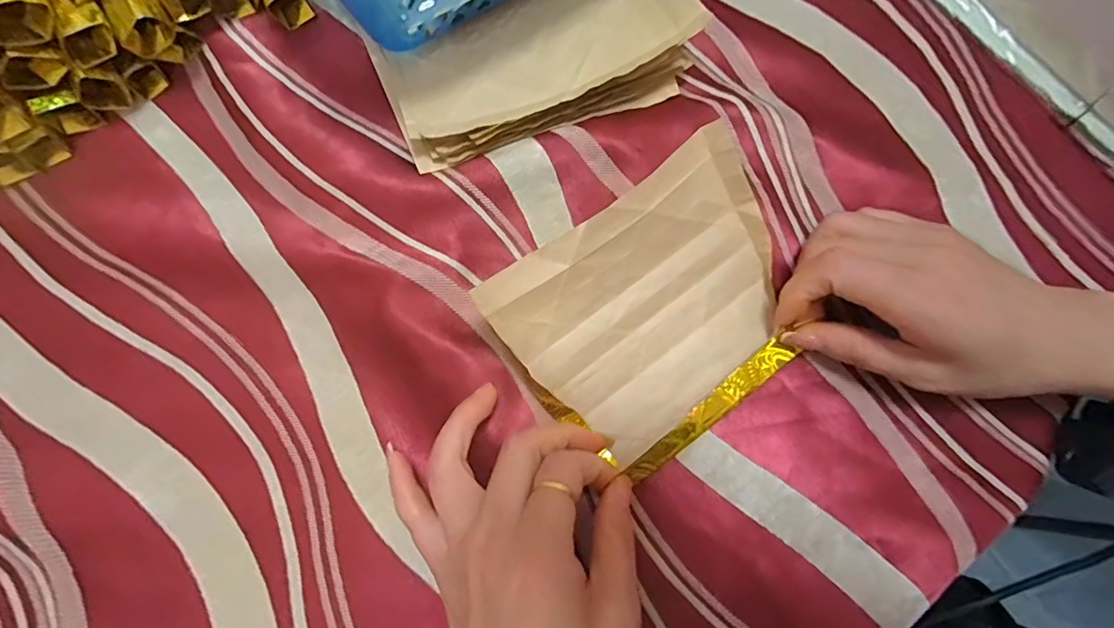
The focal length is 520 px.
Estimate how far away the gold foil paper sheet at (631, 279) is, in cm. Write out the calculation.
Endpoints: (488, 324), (739, 147)
Physical size ≈ 14.2 cm
Size in pixels = sqrt((739 - 488)^2 + (324 - 147)^2) = 307 px
Distance from the camera = focal length * physical size / size in pixels = 520 * 14.2 / 307 = 24.1 cm
